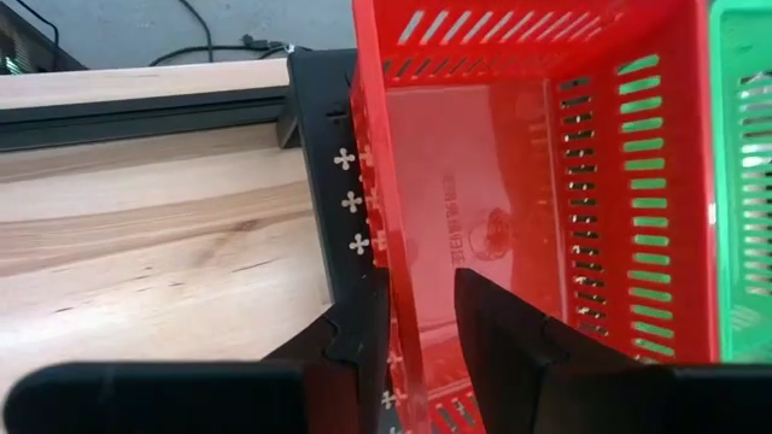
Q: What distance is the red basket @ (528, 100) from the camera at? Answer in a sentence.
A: Seen from the camera, the red basket lies at a depth of 17.5 cm.
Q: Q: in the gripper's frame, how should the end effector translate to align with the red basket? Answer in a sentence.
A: The lateral and vertical move bringing the gripper in line with the red basket is 5.2 cm right and 4.6 cm up.
